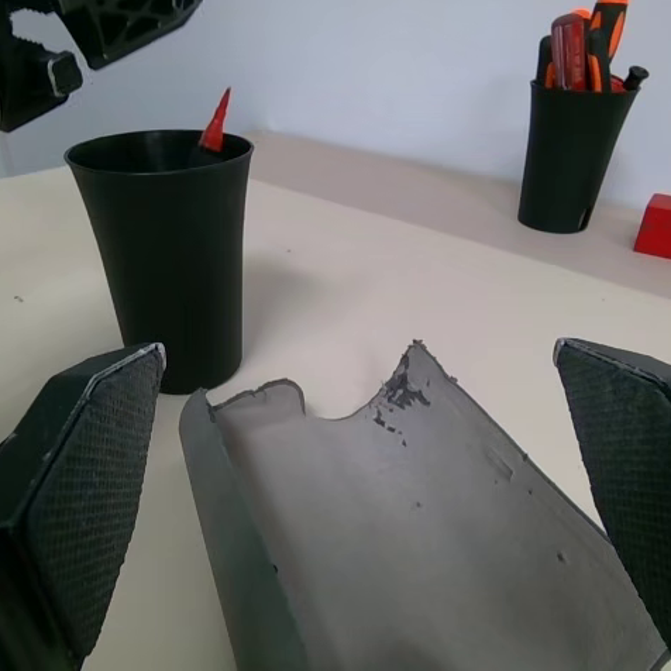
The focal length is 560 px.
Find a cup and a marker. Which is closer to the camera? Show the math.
Cup: pixel (167, 248), depth ≈ 23.1 cm
Marker: pixel (213, 126), depth ≈ 25.7 cm
Depths: 23.1 < 25.7
Closer to the camera: cup
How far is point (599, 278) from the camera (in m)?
0.394
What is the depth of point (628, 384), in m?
0.078
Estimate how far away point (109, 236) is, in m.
0.232
